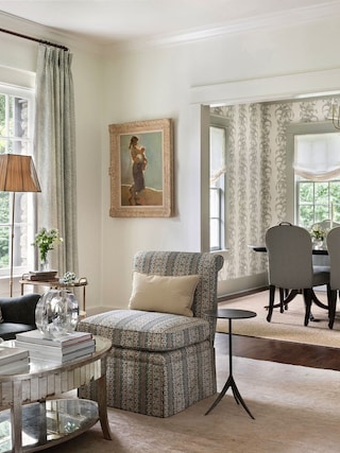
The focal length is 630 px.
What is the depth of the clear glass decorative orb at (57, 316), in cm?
314.8
